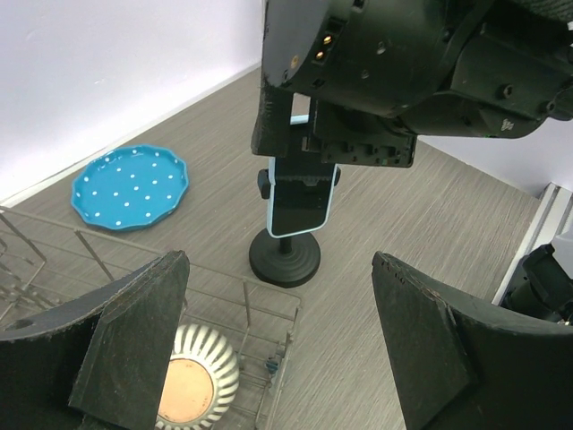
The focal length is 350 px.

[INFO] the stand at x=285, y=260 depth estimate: 0.532 metres
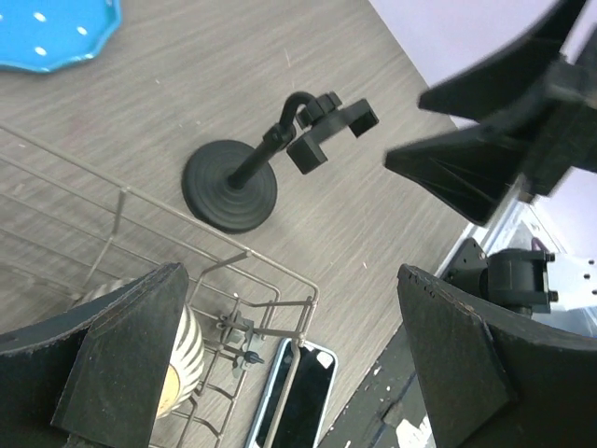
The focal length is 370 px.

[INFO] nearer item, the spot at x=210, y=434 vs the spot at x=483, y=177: The spot at x=483, y=177
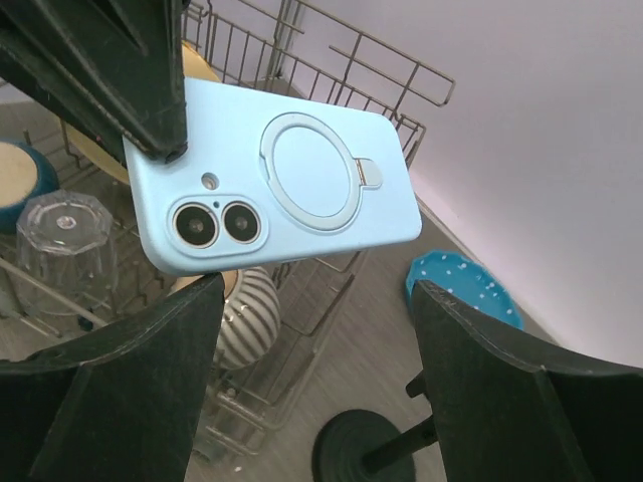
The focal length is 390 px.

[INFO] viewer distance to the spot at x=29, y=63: 0.126 metres
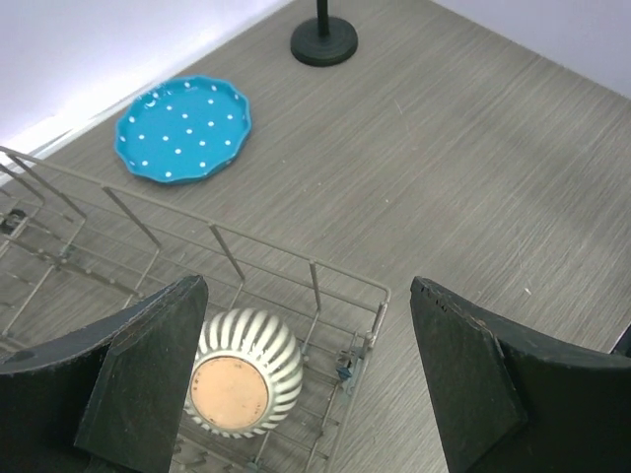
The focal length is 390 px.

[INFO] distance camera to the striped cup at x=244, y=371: 0.280 metres
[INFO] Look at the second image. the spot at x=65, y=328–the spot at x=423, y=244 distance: 0.538 metres
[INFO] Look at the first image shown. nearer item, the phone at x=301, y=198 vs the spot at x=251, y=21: The phone at x=301, y=198
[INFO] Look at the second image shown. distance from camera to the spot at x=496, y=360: 0.078 metres
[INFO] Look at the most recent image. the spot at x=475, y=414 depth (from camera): 0.093 metres
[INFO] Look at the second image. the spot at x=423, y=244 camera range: 0.561 metres
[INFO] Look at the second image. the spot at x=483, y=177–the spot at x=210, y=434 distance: 0.341 metres
